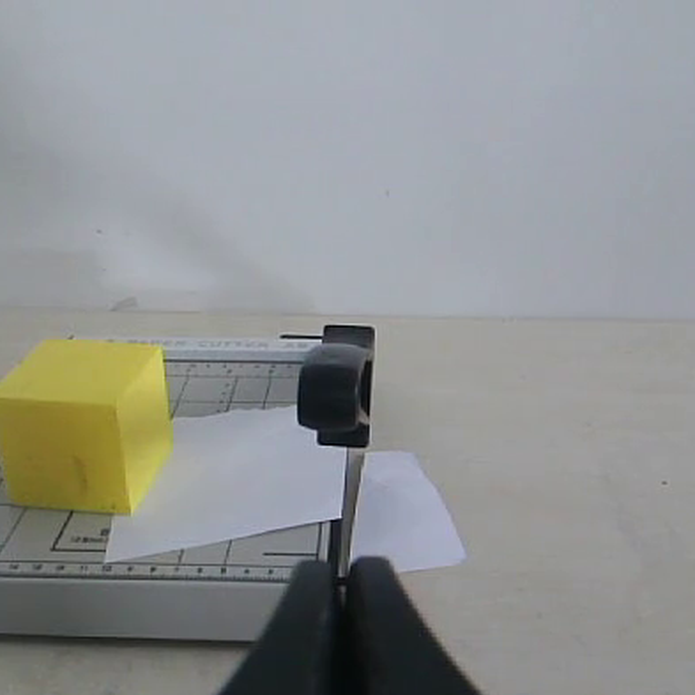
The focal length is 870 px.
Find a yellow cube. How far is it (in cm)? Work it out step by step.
Location: (82, 414)
Edges: (79, 340), (79, 510)
Size in the image = 510 - 340 = 170 px
Physical size ≈ 8.3 cm
Depth = focal length · physical size / size in the image = 870 · 8.3 / 170 = 42.5 cm
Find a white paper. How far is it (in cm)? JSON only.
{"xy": [404, 522], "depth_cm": 46.3}
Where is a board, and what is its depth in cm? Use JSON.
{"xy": [6, 570], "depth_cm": 38.0}
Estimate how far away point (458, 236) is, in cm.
65.9
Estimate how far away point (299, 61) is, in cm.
60.6
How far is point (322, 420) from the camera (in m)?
0.25
